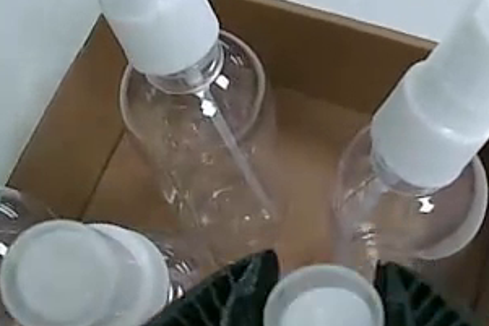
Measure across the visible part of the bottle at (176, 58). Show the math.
True span: about 3.1 cm
Opposite edges: (124, 76), (238, 38)
Span in the image = sqrt((238 - 124)^2 + (76 - 38)^2) = 120 px
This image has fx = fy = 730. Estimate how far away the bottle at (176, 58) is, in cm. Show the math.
Distance from the camera = focal length * true span / span in the image = 730 * 3.1 / 120 = 18.9 cm
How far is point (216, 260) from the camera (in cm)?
26.6
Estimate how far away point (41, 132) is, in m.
0.242
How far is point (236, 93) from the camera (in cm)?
19.1
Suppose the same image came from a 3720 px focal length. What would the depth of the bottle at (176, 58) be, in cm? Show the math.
Distance from the camera = focal length * true span / span in the image = 3720 * 3.1 / 120 = 96.1 cm
